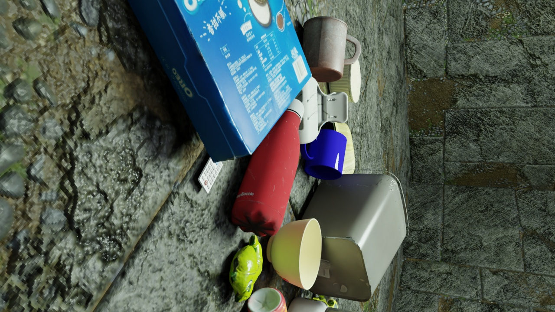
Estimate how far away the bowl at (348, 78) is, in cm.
101.6
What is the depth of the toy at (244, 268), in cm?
58.5
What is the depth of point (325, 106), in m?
0.69
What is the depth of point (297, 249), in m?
0.65
